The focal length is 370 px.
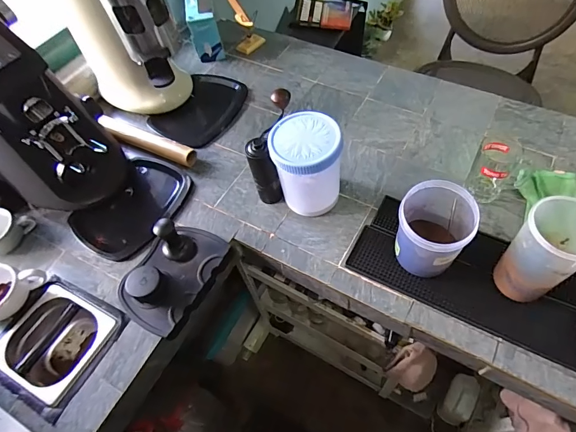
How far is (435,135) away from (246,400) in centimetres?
114.2

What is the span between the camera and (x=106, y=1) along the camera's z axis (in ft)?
2.411

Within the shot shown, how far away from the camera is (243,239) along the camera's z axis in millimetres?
751

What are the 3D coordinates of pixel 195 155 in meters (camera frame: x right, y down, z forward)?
(-0.211, -0.140, 0.877)

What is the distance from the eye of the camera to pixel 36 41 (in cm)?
89.5

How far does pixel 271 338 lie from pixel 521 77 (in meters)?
1.321

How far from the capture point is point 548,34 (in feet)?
3.595

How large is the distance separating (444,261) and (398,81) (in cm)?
55.3

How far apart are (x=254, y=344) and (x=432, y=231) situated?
3.411 feet

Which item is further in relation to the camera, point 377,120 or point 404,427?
point 404,427

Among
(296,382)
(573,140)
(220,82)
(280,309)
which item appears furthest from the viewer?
(296,382)

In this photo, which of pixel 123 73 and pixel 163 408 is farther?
pixel 163 408

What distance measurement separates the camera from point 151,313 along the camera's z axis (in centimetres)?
69.2

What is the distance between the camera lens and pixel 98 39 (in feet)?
2.736

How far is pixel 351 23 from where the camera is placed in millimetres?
1474

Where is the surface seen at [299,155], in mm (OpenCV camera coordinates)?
(21, -102, 630)

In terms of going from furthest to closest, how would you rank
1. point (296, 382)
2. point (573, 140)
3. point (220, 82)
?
point (296, 382)
point (220, 82)
point (573, 140)

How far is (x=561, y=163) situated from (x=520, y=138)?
0.100 m

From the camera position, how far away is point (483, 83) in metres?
1.267

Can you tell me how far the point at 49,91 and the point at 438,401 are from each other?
4.567ft

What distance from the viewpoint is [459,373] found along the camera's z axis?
1.226m

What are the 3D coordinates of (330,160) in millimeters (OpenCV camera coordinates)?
(73, -95, 630)

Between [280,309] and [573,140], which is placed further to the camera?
[280,309]
